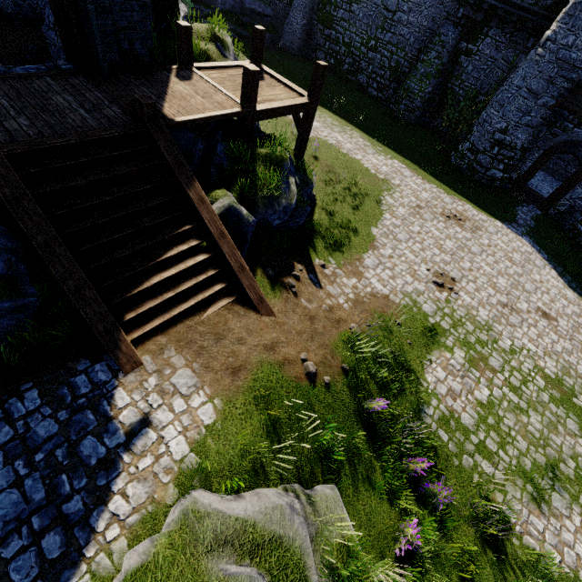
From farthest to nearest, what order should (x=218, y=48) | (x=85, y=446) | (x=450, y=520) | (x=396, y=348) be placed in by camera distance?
1. (x=218, y=48)
2. (x=396, y=348)
3. (x=450, y=520)
4. (x=85, y=446)

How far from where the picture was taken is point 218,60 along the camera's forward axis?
10.7 m

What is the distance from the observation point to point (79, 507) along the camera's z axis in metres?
4.14

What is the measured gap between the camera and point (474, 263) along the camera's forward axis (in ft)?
43.9

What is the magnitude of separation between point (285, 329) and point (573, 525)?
8.93m

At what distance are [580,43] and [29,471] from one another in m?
26.0

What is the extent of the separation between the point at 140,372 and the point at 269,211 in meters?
5.10

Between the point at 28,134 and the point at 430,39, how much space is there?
26773 mm

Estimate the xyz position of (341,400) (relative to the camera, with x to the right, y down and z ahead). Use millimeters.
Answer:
(1253, 2721, 7227)

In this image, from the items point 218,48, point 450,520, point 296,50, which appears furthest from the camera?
point 296,50

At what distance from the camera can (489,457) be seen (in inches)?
316

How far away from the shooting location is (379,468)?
7.07 m

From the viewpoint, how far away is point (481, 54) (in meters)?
19.8

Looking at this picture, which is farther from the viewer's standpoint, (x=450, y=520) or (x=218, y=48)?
(x=218, y=48)

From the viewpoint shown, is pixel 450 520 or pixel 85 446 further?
pixel 450 520

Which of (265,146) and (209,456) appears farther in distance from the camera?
(265,146)

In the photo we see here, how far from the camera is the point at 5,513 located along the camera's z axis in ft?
12.9

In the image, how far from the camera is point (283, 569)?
4125 millimetres

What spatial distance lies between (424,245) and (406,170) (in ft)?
22.3

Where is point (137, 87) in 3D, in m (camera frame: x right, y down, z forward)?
(-4.01, -5.32, 7.61)

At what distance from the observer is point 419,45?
21906 mm

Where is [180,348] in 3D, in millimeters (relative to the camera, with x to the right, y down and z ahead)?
(-2241, 1171, 5902)

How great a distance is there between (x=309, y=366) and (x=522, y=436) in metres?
7.16
